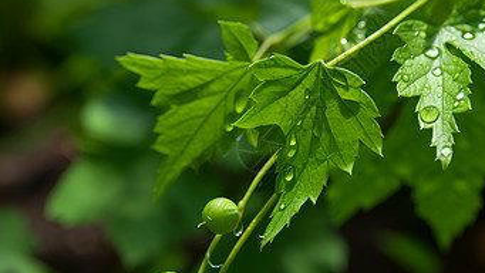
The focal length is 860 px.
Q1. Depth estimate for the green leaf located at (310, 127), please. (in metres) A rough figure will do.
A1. 0.20 metres

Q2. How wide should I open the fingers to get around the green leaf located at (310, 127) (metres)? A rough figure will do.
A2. 0.04 metres

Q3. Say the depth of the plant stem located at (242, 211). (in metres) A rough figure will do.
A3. 0.21 metres

